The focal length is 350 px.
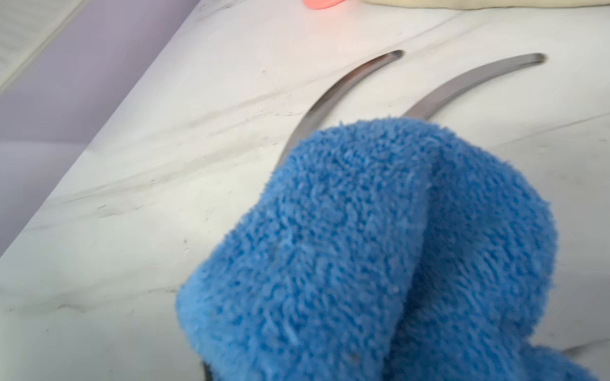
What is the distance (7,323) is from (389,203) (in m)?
0.475

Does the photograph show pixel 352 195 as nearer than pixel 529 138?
Yes

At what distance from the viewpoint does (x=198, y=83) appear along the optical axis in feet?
1.477

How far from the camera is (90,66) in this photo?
0.551 m

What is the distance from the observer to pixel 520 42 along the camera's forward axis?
0.781ft

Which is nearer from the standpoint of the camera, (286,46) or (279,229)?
(279,229)

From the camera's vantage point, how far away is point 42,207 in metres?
0.492

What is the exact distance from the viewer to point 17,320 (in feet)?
1.215

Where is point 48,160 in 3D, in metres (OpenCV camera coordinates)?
(-0.404, -0.044, 0.536)

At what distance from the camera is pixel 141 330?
10.79 inches

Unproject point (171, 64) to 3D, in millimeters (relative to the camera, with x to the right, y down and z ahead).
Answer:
(-210, -184, 534)

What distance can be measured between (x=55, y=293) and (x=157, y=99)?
0.261 meters

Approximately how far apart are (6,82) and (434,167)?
0.501m

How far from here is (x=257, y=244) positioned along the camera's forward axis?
7.1 centimetres

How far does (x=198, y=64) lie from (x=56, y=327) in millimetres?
336

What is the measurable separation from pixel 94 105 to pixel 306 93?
0.431 meters

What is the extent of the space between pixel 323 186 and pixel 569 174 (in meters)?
0.171

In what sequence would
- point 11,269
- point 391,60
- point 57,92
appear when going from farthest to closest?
point 57,92 > point 11,269 > point 391,60

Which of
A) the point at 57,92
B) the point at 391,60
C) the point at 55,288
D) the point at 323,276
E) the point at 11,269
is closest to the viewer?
the point at 323,276

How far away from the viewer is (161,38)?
621mm

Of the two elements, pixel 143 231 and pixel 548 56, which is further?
pixel 143 231

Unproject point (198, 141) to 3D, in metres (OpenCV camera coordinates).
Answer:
(-0.117, -0.051, 0.377)

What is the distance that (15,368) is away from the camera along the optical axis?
32.8 cm
